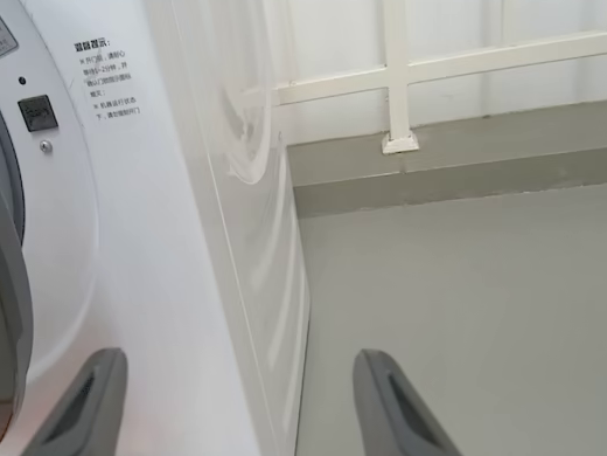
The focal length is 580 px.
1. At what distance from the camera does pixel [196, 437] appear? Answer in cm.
Roughly 45.5 cm.
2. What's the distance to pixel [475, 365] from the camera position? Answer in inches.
Roughly 28.1 in.
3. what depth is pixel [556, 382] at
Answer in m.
Roughly 0.670 m.
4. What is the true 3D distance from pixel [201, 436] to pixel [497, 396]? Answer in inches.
Roughly 14.4 in.
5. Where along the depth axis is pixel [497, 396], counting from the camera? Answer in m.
Roughly 0.664 m.
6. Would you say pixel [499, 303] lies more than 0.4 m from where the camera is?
Yep.
